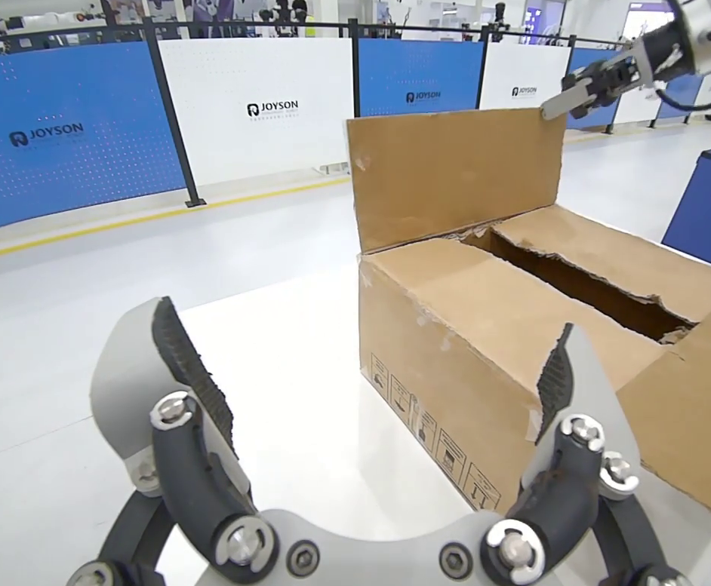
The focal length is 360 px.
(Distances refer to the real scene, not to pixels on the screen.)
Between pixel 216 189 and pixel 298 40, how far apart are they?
1.26 m

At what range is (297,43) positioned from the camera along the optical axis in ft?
8.66

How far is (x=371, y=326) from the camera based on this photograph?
0.38 m

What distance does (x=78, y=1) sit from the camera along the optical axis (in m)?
6.47

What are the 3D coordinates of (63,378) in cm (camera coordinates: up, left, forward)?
(-31.6, 109.1, 134.4)

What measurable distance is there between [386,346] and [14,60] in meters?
2.83

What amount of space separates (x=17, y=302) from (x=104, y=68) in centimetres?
145.5

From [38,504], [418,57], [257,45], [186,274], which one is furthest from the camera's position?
[418,57]

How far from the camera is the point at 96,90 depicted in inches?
87.33

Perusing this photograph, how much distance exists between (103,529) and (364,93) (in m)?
3.23

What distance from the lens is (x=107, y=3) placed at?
21.877 ft

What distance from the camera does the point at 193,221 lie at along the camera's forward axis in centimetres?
254.6

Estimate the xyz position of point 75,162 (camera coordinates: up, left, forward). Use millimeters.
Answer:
(828, 1776, 2330)

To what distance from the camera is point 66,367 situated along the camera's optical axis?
138.8 centimetres

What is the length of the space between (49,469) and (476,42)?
13.773ft

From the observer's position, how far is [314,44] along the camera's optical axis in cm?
269.7

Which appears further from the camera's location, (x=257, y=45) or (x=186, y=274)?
(x=257, y=45)

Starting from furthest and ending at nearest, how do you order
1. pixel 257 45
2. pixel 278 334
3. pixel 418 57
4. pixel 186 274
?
pixel 418 57 → pixel 257 45 → pixel 186 274 → pixel 278 334

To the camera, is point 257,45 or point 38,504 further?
point 257,45

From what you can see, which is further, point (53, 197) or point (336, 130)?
point (336, 130)

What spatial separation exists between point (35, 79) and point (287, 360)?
2685 mm

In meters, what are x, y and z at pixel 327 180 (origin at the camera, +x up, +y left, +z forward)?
(1.009, 0.246, 3.309)

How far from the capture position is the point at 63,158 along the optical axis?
2284 millimetres
